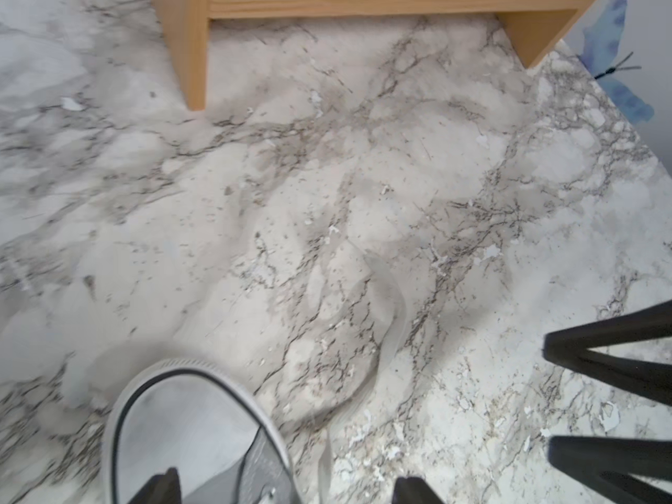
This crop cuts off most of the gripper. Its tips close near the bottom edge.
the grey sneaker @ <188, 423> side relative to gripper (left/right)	left
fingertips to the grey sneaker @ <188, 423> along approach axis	2.4 inches
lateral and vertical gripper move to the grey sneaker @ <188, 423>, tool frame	1.8 inches to the left and 1.5 inches down
